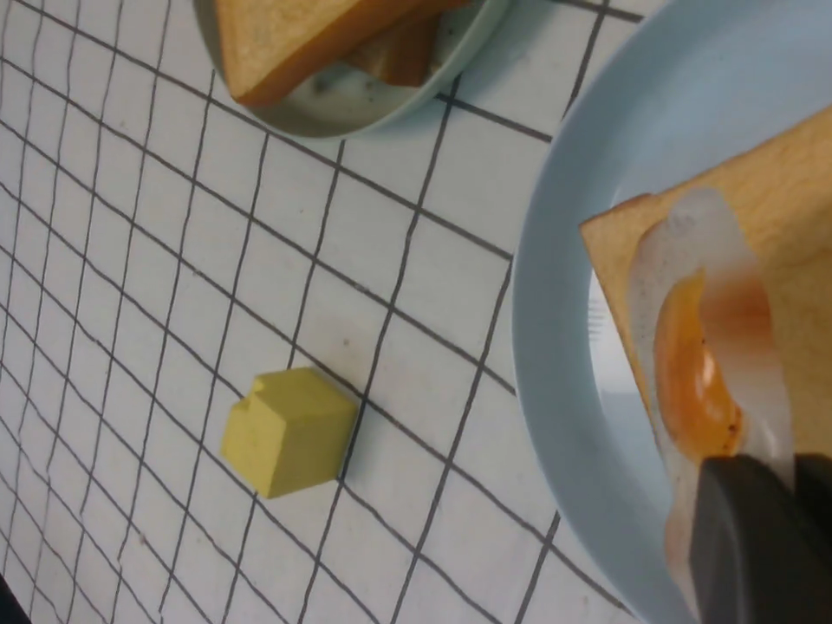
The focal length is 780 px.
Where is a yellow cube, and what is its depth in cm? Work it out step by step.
Location: (291, 421)
Edge pixels: (251, 483), (330, 384)
Size in pixels = sqrt((330 - 251)^2 + (483 - 384)^2) = 127 px
Actual size ≈ 5.0 cm
Distance from the camera = focal length * actual size / size in pixels = 780 * 5.0 / 127 = 30.7 cm
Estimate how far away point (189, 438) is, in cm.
40.9
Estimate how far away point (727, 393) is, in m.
0.108
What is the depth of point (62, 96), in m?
0.479
